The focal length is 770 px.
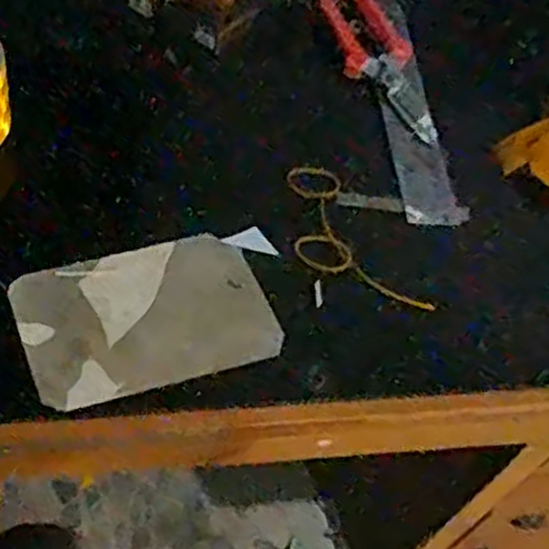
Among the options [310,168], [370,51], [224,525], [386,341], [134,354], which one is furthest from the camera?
[224,525]

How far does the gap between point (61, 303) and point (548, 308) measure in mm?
303

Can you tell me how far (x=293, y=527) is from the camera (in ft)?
3.752

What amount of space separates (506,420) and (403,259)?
0.117 metres

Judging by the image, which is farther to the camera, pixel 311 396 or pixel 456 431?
pixel 456 431

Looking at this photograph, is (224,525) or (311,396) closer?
(311,396)

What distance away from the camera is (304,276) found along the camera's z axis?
50.4cm

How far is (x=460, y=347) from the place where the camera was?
49.3 cm

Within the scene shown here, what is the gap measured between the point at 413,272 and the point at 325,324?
0.074 m

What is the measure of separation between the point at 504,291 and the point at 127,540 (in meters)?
0.784

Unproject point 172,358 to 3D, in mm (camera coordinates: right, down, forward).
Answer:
(-59, 49, 444)

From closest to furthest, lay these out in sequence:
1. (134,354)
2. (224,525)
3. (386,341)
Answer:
(134,354)
(386,341)
(224,525)

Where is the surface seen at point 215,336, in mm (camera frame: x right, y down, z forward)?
(-36, 37, 459)

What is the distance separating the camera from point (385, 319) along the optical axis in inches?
19.47

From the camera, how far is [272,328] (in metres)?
0.472

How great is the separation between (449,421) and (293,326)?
10.9 cm

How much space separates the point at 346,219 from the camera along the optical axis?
53.7 centimetres

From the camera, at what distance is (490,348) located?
49.7cm

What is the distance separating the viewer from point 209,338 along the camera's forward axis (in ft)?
1.498

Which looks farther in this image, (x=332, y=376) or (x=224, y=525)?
(x=224, y=525)

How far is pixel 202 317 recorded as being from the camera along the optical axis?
1.524 feet

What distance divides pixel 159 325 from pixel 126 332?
0.021 m

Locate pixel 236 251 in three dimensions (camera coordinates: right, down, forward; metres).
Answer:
(-0.026, -0.014, 0.504)
